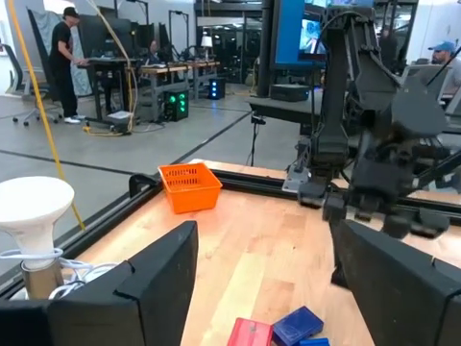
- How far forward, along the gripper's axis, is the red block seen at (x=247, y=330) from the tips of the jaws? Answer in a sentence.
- I'd say 17.9 centimeters.
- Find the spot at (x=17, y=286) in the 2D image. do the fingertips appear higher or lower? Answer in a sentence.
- In the 2D image, the fingertips appear higher than the spot at (x=17, y=286).
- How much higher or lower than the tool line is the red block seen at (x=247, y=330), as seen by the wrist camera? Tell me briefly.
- Target offset 23.3 centimeters down.
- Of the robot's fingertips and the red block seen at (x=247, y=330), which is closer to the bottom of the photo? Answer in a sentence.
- The red block seen at (x=247, y=330) is nearer the bottom of the photo than the robot's fingertips.
